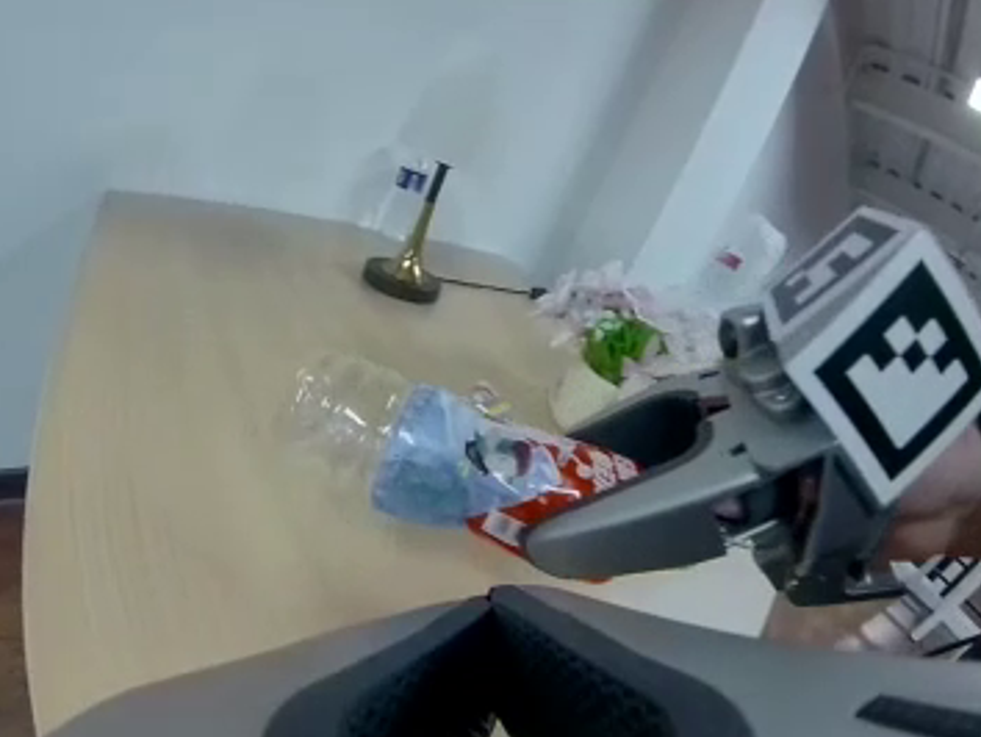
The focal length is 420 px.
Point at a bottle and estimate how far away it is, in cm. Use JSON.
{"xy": [433, 461], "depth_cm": 15.9}
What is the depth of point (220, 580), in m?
0.184
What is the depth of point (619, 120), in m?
1.171
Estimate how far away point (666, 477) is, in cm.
14.4
